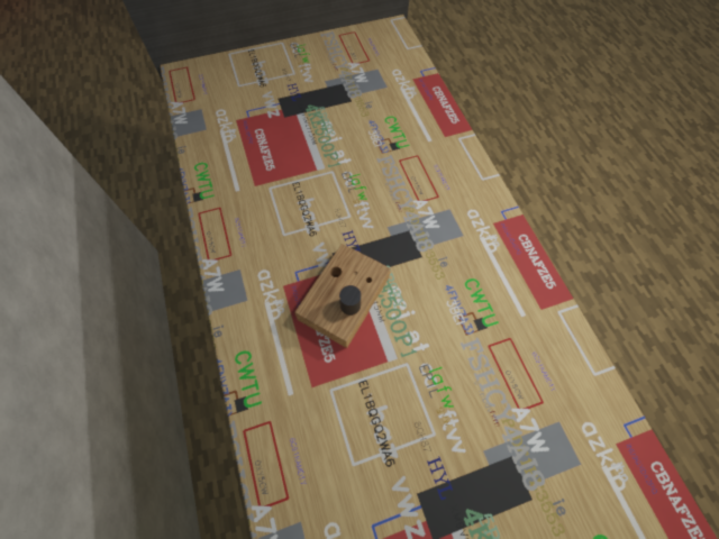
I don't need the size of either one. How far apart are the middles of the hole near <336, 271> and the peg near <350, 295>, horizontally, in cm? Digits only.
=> 6
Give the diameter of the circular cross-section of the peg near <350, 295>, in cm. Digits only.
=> 3
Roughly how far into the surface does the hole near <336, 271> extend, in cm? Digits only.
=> 3
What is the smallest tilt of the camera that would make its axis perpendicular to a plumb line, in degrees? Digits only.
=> 64
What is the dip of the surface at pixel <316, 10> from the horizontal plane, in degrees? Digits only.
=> 90
